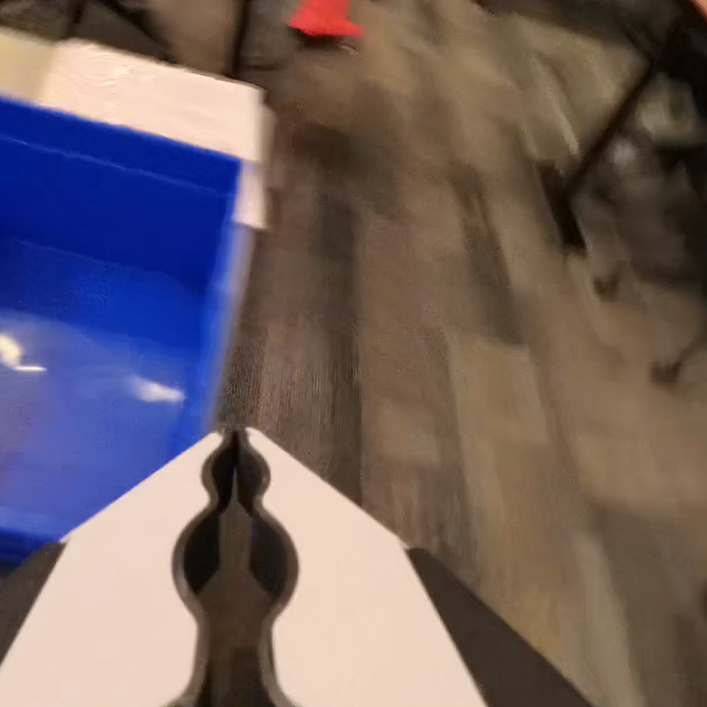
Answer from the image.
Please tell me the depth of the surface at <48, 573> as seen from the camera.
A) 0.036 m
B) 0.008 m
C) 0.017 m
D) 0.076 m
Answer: D
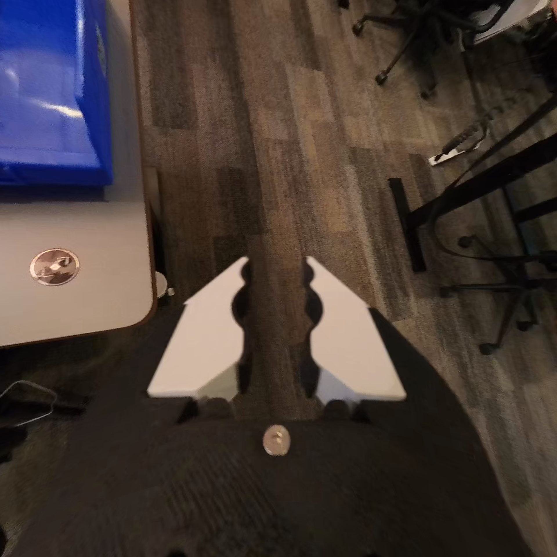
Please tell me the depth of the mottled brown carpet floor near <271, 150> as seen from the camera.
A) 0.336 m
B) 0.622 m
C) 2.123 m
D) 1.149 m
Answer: D
